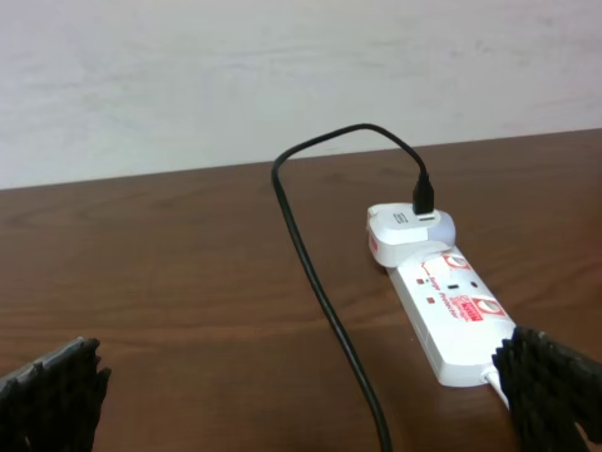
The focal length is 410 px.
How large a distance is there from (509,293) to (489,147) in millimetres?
331

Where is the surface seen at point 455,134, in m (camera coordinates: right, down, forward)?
(0.237, -0.139, 0.628)

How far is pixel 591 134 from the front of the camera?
2.060ft

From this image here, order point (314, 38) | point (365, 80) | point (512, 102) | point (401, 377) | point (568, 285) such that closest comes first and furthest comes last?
point (401, 377) < point (568, 285) < point (314, 38) < point (365, 80) < point (512, 102)

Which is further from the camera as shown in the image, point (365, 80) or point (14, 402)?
point (365, 80)

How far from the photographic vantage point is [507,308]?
333mm

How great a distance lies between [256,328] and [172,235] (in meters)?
0.186

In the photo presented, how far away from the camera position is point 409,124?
61.2 cm

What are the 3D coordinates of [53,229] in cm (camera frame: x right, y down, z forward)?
(-30.6, 0.4, 49.2)

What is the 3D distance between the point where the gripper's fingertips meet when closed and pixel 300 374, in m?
0.209

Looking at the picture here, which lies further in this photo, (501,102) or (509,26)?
(501,102)

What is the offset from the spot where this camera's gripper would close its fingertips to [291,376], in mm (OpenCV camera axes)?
(-4, 73, 196)

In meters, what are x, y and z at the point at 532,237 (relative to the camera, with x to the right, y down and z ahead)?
(0.233, 0.012, 0.415)

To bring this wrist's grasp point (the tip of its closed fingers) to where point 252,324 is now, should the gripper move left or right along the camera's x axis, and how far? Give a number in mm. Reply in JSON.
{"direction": "left", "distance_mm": 37}

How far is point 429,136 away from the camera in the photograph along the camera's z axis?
24.62 inches

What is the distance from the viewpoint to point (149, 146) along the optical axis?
590 millimetres

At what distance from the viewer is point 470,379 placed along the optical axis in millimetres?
270

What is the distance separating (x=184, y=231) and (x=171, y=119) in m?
0.198

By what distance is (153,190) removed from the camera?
1.856 feet

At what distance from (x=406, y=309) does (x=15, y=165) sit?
0.587m

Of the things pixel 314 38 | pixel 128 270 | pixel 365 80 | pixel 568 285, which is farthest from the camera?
pixel 365 80

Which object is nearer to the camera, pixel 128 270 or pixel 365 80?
pixel 128 270

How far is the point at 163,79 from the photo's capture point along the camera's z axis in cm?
54.4

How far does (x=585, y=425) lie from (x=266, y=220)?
1.374ft

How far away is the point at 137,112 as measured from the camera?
0.563 metres

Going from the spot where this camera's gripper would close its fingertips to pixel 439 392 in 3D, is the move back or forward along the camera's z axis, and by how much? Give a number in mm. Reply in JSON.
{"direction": "forward", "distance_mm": 177}

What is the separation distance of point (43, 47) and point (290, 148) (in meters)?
0.351
